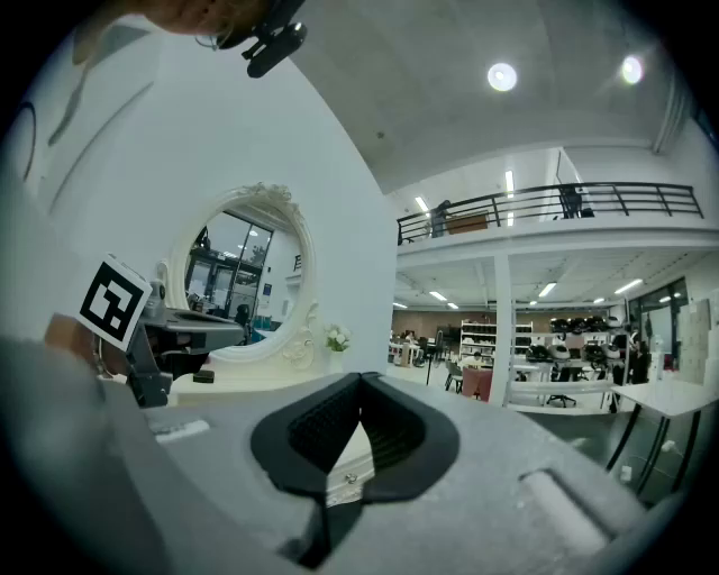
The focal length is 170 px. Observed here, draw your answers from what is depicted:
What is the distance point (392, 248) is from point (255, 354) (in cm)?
119.8

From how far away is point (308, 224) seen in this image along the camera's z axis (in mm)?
755

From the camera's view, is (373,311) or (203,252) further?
(373,311)

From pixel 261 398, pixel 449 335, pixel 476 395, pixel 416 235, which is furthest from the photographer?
pixel 449 335

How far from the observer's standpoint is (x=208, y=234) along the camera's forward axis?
47.9cm

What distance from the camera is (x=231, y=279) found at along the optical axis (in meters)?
0.547

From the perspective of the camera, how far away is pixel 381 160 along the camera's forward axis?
3.785m

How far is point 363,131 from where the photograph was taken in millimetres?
3183

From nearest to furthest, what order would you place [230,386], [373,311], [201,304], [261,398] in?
[261,398] < [230,386] < [201,304] < [373,311]

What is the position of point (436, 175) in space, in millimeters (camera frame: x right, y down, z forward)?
(1995, -2872, 3704)

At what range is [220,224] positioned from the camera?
0.508 m

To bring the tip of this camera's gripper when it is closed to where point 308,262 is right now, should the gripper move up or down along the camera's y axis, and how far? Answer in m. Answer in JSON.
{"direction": "up", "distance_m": 0.164}

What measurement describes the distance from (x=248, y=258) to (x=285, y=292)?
20.7cm

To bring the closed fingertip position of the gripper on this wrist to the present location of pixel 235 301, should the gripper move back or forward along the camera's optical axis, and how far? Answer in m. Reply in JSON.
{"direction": "forward", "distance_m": 0.443}

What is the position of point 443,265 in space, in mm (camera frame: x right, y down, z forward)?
(1592, -402, 3010)

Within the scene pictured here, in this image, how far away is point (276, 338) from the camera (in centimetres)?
62.4

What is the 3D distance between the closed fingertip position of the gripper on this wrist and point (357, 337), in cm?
94.7

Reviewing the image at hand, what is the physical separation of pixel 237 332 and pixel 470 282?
4371 millimetres

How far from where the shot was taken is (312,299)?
2.469 feet

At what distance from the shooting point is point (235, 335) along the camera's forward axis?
183 millimetres

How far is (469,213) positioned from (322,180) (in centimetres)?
315.4

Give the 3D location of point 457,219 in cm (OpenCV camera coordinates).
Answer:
(187.6, -128.1, 284.1)

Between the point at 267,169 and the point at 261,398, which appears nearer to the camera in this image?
the point at 261,398

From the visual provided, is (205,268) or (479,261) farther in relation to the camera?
(479,261)

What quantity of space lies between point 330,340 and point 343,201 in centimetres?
78.1

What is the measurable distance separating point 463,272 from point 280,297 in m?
3.463

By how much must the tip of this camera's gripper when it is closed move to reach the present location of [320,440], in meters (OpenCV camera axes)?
(-0.012, 0.021, -0.043)
